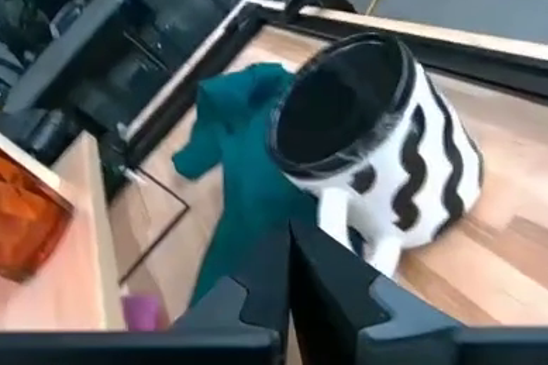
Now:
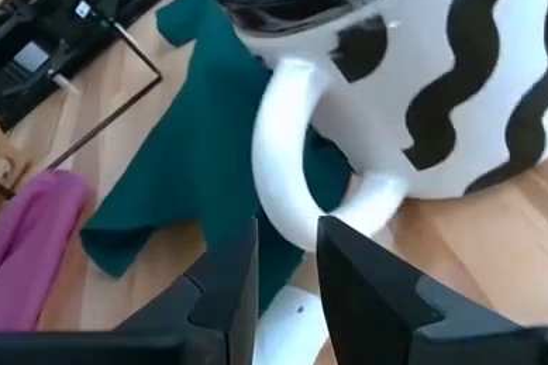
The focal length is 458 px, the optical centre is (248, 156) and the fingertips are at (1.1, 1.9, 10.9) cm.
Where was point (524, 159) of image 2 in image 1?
[456, 214]
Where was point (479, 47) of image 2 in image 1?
[417, 167]
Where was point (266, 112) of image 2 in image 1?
[322, 220]
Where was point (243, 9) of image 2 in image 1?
[299, 170]
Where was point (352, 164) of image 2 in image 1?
[365, 237]
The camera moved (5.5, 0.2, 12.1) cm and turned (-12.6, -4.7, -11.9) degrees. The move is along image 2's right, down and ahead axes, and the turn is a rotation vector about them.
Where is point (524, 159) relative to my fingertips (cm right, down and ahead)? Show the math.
In image 1: (456, 214)
Lens distortion: small
Corrected for the turn = (456, 214) rotated by (12.6, 4.7, 11.9) degrees = (493, 161)
Disparity in x = 493 - 524 = -31 px
Pixels from centre = 493 - 248 = 245 px
Depth = (focal length · move right - pixels from centre · move ahead) / disparity = (458 · 5.5 - 245 · 12.1) / (-31) = (2519 - 2964.5) / (-31) = -445.5 / (-31) = 14.4 cm
Right of the camera = (x - centre x) · depth / focal length = (524 - 248) · 14.4 / 458 = 8.7 cm
Down from the camera = (y - centre y) · depth / focal length = (159 - 156) · 14.4 / 458 = 0.1 cm
Offset = (right, down, depth) - fingertips = (8.7, 0.1, 14.4) - (1.1, 1.9, 10.9) = (7.6, -1.8, 3.5) cm
If I closed now, would that point be between the fingertips? no
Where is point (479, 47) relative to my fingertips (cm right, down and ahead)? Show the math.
In image 1: (417, 167)
Lens distortion: small
Corrected for the turn = (417, 167) rotated by (12.6, 4.7, 11.9) degrees = (468, 105)
Disparity in y = 105 - 47 = 58 px
Pixels from centre = 105 - 156 = -51 px
Depth = (focal length · move down - pixels from centre · move ahead) / disparity = (458 · 0.2 - (-51) · 12.1) / 58 = (91.6 - (-617.1)) / 58 = 708.7 / 58 = 12.2 cm
Right of the camera = (x - centre x) · depth / focal length = (479 - 248) · 12.2 / 458 = 6.2 cm
Down from the camera = (y - centre y) · depth / focal length = (47 - 156) · 12.2 / 458 = -2.9 cm
Offset = (right, down, depth) - fingertips = (6.2, -2.9, 12.2) - (1.1, 1.9, 10.9) = (5.1, -4.8, 1.3) cm
If I closed now, would that point be between the fingertips? no
